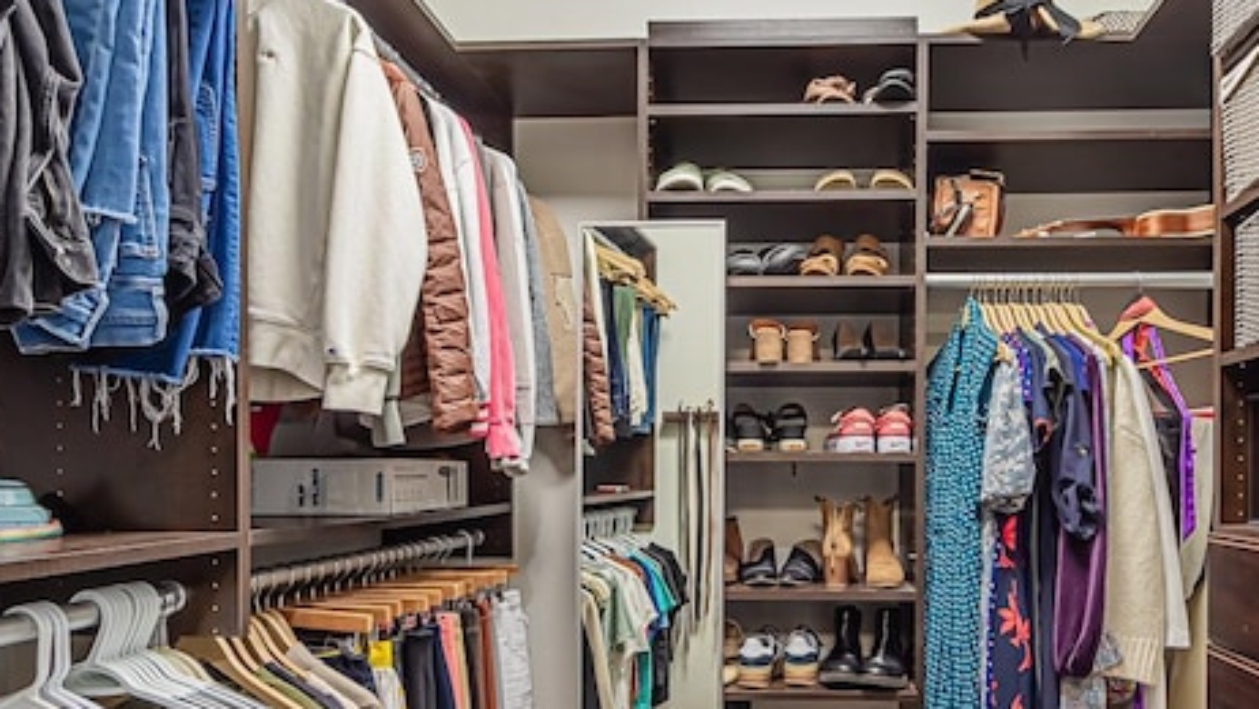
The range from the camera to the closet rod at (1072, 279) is 2.58 metres.
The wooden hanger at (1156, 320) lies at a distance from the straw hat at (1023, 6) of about 0.70 metres.
